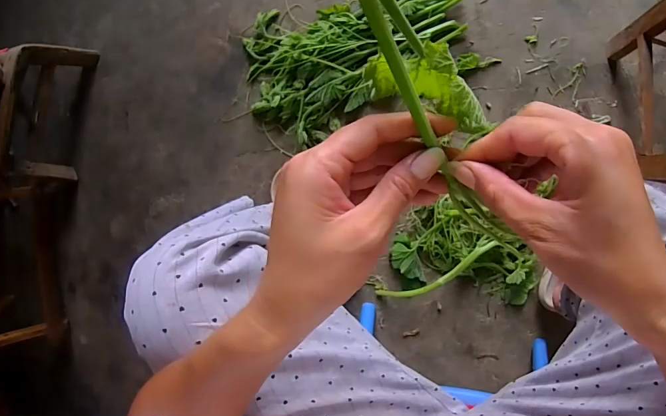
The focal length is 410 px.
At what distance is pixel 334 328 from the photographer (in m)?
0.441

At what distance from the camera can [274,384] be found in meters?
0.344

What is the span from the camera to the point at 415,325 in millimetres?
749

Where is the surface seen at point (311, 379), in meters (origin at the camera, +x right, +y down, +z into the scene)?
(-0.023, 0.164, 0.373)

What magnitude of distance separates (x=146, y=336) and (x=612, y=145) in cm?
34.9

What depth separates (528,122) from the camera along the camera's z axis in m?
0.172

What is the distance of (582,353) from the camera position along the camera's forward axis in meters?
0.348

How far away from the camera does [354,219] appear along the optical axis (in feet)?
0.647

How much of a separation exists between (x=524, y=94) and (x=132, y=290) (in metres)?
0.677

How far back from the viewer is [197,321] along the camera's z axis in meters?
0.315

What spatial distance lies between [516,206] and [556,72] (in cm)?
62.0

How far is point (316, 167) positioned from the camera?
19.5 centimetres

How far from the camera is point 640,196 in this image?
0.141 metres

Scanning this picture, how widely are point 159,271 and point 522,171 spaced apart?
0.935ft

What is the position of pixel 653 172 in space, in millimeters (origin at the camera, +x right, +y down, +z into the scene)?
(453, -67, 457)

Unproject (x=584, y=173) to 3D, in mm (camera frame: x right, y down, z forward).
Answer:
(103, -17, 147)
